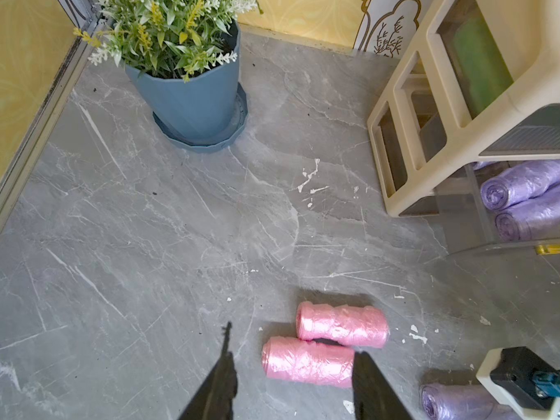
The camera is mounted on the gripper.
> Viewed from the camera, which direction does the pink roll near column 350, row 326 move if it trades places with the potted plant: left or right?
left
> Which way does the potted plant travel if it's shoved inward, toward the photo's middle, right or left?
right
